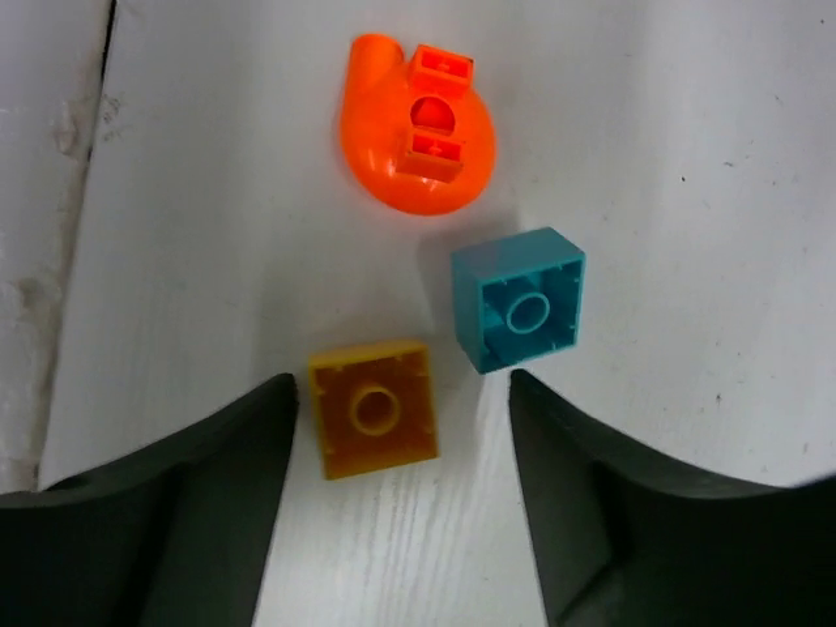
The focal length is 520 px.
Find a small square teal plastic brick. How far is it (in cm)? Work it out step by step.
Position in the image: (517, 284)
Edge pixels: (455, 315), (582, 283)
Span in the image = sqrt((582 - 455)^2 + (315 - 283)^2) = 131 px
True span: about 3.7 cm
Depth = focal length * true span / span in the image = 520 * 3.7 / 131 = 14.7 cm
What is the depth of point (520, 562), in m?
0.175
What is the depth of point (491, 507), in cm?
17.1
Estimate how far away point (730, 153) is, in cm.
18.1
